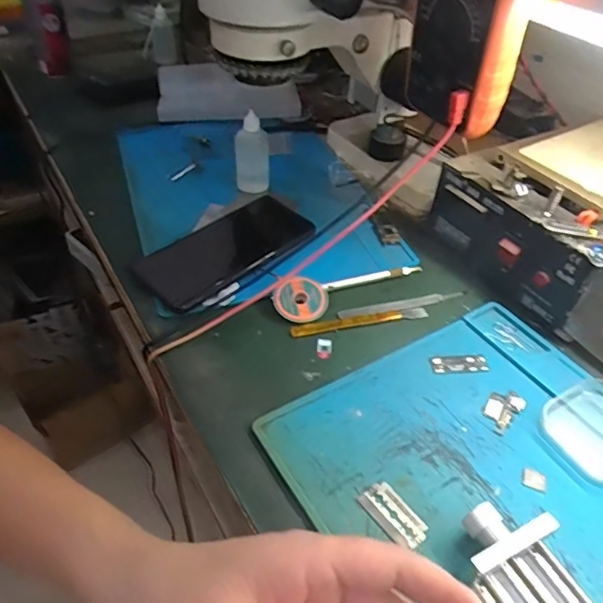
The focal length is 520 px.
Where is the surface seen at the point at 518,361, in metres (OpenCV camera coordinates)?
(0.171, 0.047, 0.410)

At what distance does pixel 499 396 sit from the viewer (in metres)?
0.39

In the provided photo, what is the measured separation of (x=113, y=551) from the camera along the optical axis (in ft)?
0.79

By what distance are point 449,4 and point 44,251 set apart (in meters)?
1.03

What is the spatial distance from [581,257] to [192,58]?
1.852 feet

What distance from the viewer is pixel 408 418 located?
1.208ft

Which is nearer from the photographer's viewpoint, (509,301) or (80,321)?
(509,301)

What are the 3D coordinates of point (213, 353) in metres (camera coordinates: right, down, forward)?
(-0.069, 0.040, 0.409)

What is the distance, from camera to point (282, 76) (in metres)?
0.43

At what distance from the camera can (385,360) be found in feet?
1.34

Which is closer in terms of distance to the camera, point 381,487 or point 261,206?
point 381,487

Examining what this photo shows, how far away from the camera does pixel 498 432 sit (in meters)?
0.36

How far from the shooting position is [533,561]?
11.66 inches

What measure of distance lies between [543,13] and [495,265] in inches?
7.56

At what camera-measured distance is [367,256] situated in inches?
19.71

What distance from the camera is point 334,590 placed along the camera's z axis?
8.54 inches

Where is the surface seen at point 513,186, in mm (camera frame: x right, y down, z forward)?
(174, -95, 427)

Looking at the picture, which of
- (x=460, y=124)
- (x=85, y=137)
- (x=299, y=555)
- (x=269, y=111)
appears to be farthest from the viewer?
(x=85, y=137)

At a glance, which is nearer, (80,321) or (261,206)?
(261,206)

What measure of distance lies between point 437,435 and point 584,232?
191 millimetres

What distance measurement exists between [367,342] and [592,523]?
0.627ft

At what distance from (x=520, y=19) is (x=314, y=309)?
0.828 ft

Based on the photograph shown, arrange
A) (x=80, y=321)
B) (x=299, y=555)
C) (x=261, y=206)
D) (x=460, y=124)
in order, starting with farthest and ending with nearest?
1. (x=80, y=321)
2. (x=261, y=206)
3. (x=460, y=124)
4. (x=299, y=555)
